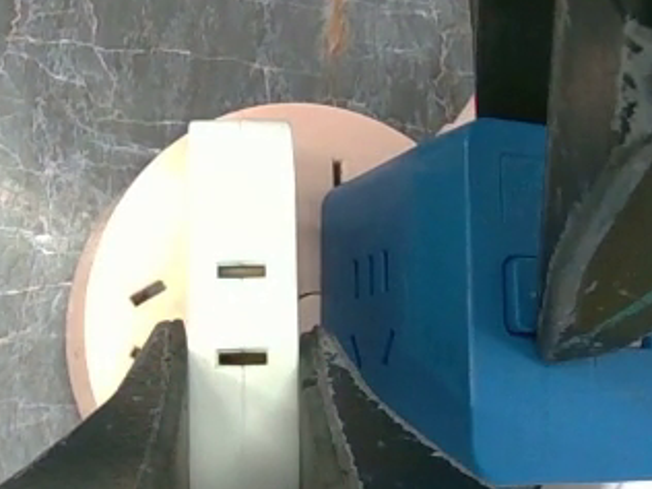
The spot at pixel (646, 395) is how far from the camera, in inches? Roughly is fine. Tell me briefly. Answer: 6 inches.
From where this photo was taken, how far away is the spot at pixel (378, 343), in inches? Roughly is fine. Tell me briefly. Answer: It's roughly 7 inches from the lens.
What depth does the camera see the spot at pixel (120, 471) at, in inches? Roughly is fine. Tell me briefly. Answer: Looks like 3 inches.
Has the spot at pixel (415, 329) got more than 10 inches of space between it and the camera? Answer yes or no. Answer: no
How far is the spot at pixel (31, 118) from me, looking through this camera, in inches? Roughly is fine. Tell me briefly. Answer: The depth is 8 inches.
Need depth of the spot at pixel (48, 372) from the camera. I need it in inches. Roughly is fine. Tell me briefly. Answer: It's 8 inches away.
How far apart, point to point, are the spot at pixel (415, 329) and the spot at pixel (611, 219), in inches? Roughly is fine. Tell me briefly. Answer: Estimated: 2 inches.
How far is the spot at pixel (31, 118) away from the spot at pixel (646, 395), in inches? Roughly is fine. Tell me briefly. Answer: The distance is about 6 inches.
